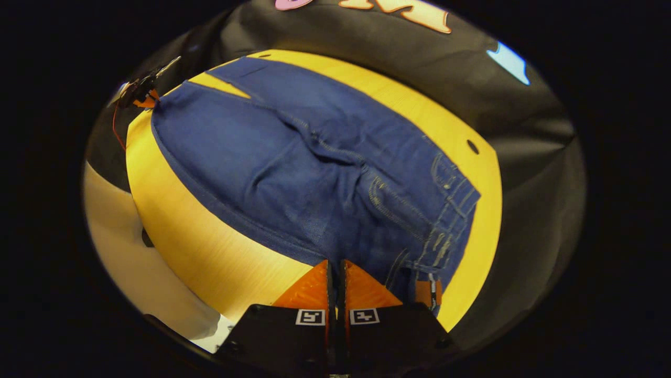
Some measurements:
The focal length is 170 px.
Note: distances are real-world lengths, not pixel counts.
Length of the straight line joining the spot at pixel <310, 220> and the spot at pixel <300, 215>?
Somewhere around 1.4 centimetres.
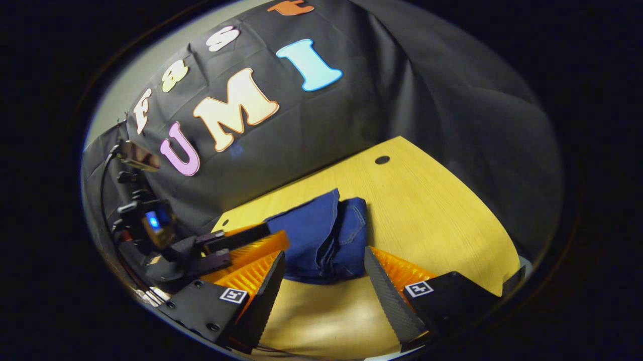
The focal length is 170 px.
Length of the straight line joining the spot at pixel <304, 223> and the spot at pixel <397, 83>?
Somewhere around 71.0 centimetres.
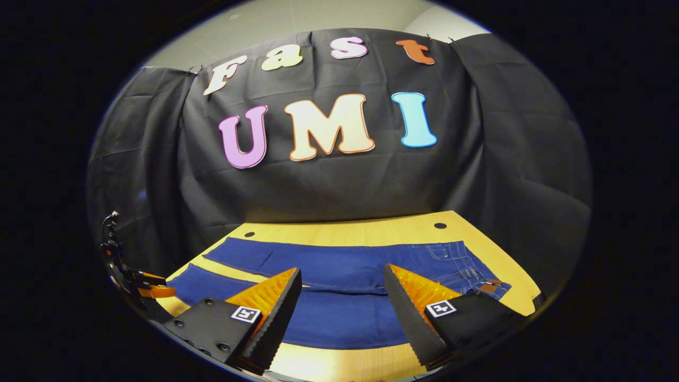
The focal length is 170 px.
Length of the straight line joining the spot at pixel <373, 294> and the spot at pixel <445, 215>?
Somewhere around 58.9 centimetres.
